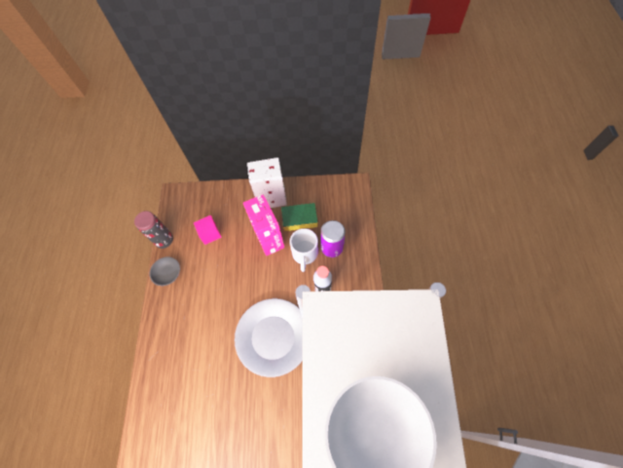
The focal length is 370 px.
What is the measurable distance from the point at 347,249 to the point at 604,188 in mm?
1918

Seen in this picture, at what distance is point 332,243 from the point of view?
999 millimetres

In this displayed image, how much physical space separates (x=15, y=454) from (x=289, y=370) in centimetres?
160.6

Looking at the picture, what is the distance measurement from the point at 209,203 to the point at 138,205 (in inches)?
48.14

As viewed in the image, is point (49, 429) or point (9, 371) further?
point (9, 371)

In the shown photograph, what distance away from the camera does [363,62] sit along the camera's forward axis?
3.650ft

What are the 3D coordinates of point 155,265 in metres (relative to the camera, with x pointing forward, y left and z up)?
(1.091, 0.467, -0.095)

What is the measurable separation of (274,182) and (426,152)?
1.516m

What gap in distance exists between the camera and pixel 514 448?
3.205 feet

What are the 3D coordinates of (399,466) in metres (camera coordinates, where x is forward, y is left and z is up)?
(0.354, -0.085, -0.225)

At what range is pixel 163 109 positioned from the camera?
1.257 metres

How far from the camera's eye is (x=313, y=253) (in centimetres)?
105.2

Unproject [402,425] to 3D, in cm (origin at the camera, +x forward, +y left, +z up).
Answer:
(37.2, -9.3, -19.5)

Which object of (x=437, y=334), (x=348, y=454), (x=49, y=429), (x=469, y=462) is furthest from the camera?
(x=49, y=429)

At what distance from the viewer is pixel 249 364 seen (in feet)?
3.170

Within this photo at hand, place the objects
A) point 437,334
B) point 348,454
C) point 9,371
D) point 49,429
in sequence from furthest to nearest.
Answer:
point 9,371 → point 49,429 → point 437,334 → point 348,454

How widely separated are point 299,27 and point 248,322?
32.36 inches

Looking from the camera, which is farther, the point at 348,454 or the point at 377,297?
the point at 377,297

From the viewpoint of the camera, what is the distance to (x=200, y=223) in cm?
110.2

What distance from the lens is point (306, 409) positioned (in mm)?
385

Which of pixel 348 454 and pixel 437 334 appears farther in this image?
pixel 437 334

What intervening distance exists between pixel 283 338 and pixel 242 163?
0.832 meters

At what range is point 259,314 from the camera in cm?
102.6
